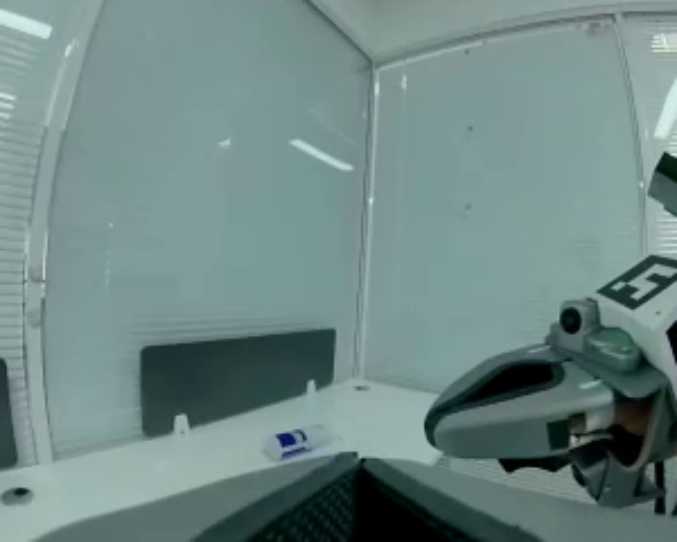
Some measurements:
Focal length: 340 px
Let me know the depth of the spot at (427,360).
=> About 133.3 cm.
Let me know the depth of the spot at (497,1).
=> About 122.2 cm.
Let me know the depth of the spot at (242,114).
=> About 101.4 cm.
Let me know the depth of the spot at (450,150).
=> About 134.0 cm.
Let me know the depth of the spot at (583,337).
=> About 20.5 cm.
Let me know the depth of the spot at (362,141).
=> About 154.0 cm.
